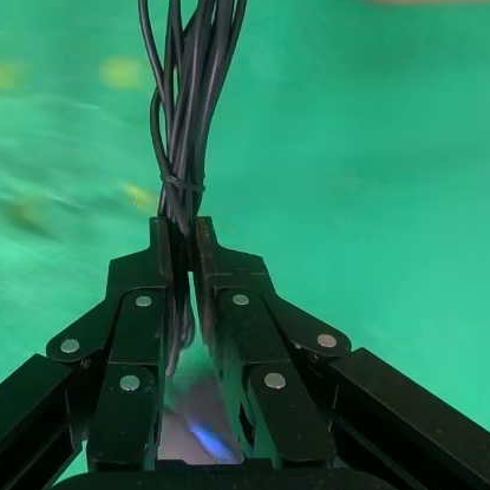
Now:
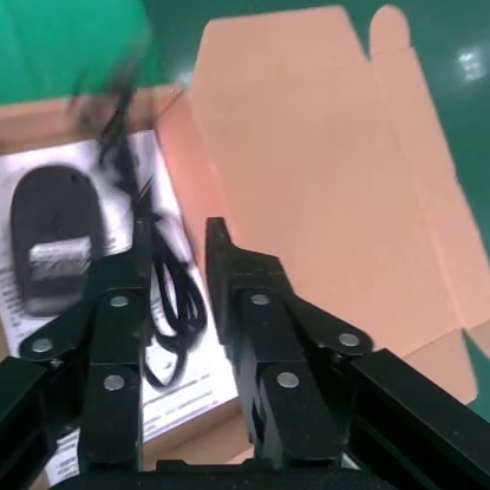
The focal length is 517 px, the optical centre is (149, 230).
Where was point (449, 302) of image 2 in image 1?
out of view
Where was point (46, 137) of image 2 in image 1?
out of view
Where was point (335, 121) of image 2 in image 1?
out of view
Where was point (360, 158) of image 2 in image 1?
out of view
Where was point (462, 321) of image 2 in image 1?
out of view
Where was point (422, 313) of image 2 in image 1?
out of view
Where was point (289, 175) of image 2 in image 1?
out of view
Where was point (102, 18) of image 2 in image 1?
out of view
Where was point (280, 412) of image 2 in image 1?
on the gripper
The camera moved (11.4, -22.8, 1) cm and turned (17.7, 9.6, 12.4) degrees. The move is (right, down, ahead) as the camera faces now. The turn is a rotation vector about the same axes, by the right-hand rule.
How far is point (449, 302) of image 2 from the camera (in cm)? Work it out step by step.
In image 1: out of view, so can't triangulate
Estimated depth ≈ 40.1 cm
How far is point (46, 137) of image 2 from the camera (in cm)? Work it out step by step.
In image 1: out of view, so can't triangulate
Estimated depth ≈ 35.0 cm
